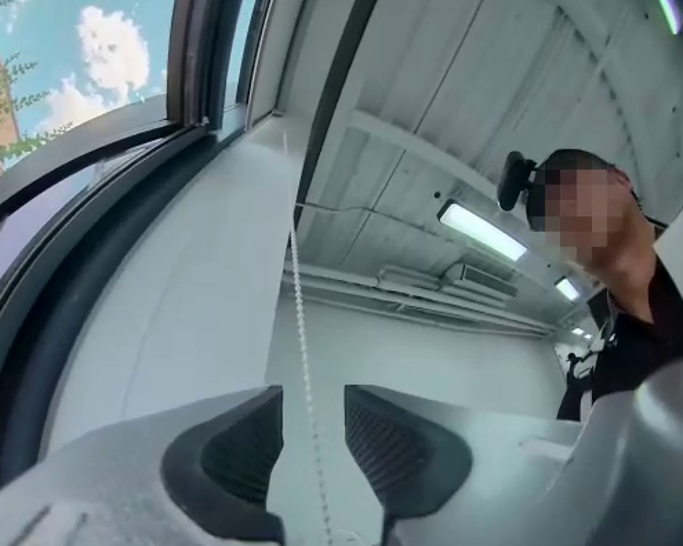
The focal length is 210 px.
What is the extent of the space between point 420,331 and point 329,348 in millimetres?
1182

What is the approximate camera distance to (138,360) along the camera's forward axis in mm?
139

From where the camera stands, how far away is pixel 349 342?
196.7 cm

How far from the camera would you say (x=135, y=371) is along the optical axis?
0.432 feet

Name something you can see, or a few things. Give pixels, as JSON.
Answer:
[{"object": "bead chain", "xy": [305, 353]}]

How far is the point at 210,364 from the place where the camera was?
0.172 m

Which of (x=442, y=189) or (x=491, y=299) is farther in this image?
(x=491, y=299)

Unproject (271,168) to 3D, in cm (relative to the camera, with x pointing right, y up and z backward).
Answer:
(-16.9, 26.6, -47.7)

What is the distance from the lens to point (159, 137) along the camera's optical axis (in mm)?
306

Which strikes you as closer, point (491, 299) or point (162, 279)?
point (162, 279)

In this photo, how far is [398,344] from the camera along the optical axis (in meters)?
2.170

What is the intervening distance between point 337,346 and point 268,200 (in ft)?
5.667

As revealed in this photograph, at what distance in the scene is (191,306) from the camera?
20.0 cm

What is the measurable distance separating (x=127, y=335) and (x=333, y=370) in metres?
1.788

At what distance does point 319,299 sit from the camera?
204.8cm

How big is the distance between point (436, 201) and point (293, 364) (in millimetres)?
1828

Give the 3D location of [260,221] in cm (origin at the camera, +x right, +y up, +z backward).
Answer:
(-13.8, 9.1, -33.7)
